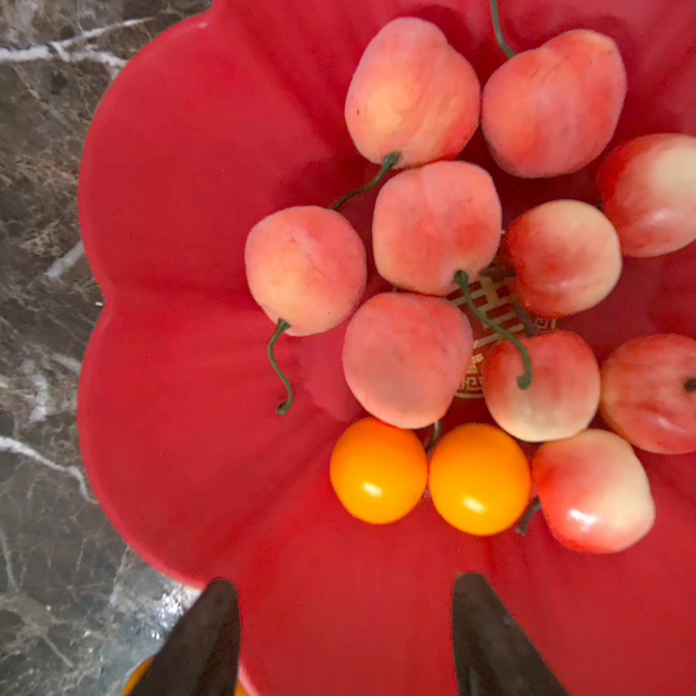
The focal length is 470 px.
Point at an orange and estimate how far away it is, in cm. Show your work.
Pixel: (377, 464)
Edge pixels: (331, 456), (425, 489)
Apparent span = sqrt((425 - 331)^2 + (489 - 456)^2) = 100 px
Actual span ≈ 3.2 cm
Distance from the camera = focal length * actual span / apparent span = 470 * 3.2 / 100 = 15.0 cm
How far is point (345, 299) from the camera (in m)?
0.150
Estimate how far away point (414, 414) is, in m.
0.144
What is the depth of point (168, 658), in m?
0.072
